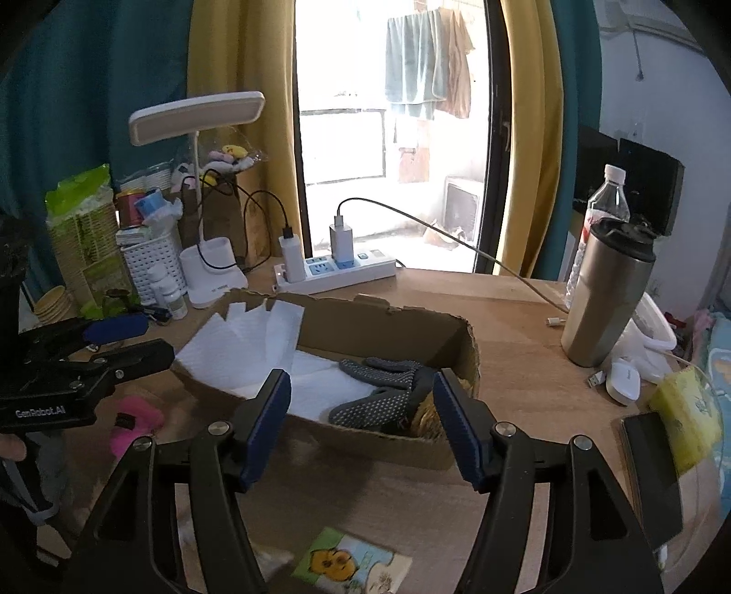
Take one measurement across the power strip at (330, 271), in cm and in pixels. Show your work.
Real size: about 18.9 cm
Edges: (276, 283), (394, 259)
Size in the image = sqrt((394 - 276)^2 + (283 - 259)^2) = 120 px
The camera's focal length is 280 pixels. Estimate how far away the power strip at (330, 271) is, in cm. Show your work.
Depth = focal length * real size / size in the image = 280 * 18.9 / 120 = 44.1 cm
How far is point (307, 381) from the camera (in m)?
0.23
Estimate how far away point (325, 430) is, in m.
0.18
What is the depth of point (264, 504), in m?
0.17
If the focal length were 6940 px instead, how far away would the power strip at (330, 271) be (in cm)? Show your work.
Depth = focal length * real size / size in the image = 6940 * 18.9 / 120 = 1093.0 cm
